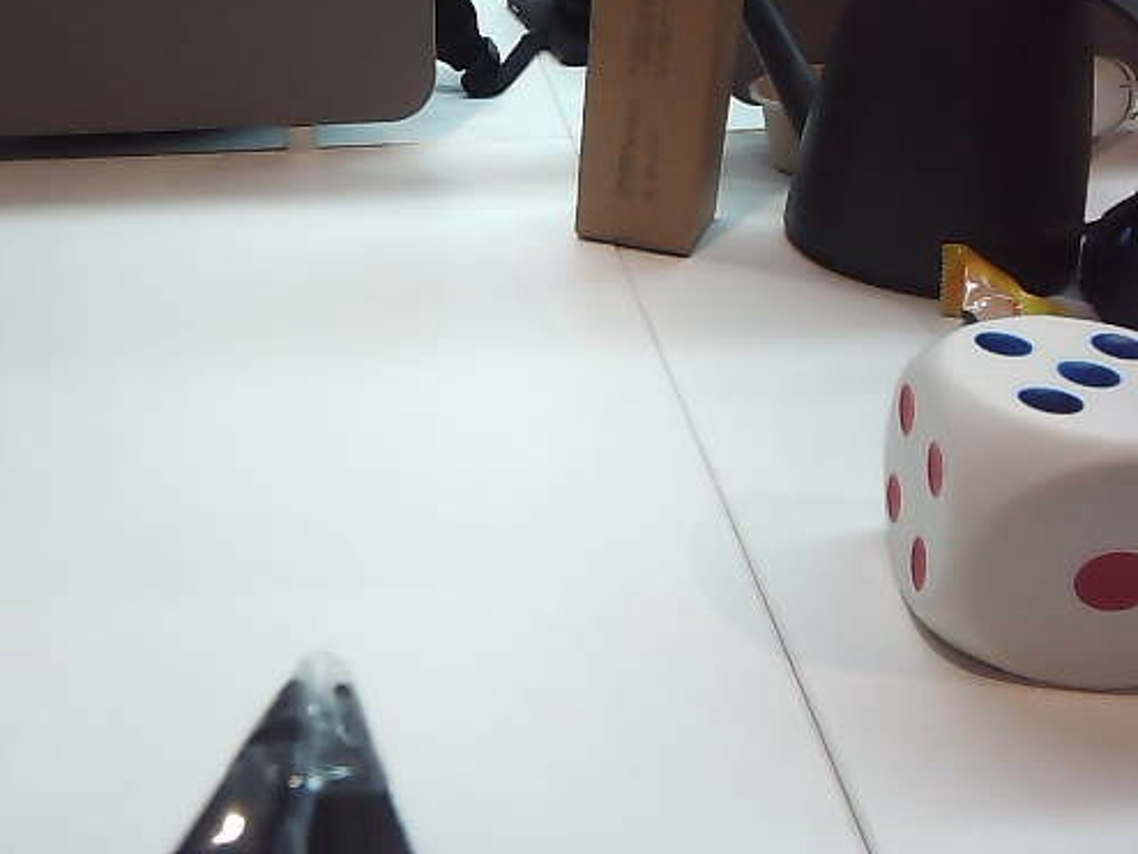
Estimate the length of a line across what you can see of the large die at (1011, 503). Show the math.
Physical size ≈ 10.7 cm
Edge pixels: (1011, 318), (1011, 671)
Apparent size = 671 − 318 = 353 px
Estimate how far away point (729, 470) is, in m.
0.41
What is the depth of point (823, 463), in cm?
41.2
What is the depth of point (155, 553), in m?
0.37
